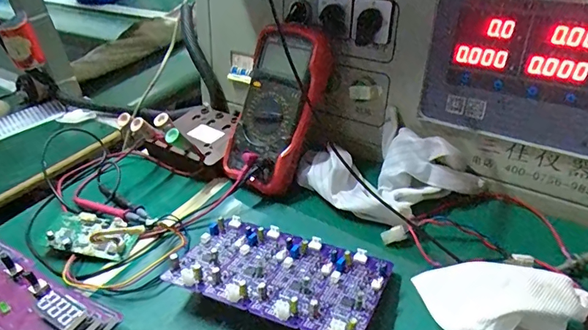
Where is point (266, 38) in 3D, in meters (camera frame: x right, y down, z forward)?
(-0.034, -0.156, 0.538)

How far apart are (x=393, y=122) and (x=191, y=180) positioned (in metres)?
0.269

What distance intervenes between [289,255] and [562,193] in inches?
11.17

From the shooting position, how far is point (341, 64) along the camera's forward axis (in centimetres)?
53.4

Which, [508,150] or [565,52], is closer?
[565,52]

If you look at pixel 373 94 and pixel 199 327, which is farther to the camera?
pixel 373 94

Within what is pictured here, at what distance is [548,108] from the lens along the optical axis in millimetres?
429

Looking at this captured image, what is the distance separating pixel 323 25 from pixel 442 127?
18.7 centimetres

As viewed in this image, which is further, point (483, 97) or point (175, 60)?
point (175, 60)

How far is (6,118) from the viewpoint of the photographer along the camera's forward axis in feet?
2.634

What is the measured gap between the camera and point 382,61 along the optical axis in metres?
0.516

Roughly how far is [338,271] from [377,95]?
23.5 cm

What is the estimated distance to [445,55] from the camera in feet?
1.559

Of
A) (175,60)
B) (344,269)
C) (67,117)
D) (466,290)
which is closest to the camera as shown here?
(466,290)

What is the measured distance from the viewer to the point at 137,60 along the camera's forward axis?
3.317ft

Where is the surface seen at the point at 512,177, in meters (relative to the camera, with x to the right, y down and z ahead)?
(0.234, 0.014, 0.469)

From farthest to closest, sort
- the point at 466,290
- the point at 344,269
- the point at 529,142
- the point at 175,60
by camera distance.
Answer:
1. the point at 175,60
2. the point at 529,142
3. the point at 344,269
4. the point at 466,290

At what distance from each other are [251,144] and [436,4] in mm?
257

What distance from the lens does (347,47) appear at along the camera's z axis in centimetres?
52.5

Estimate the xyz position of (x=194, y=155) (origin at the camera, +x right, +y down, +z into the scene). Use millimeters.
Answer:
(-130, -13, 573)

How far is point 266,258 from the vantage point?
1.397 feet

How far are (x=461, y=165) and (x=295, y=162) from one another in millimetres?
188

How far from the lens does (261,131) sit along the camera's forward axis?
1.745 ft
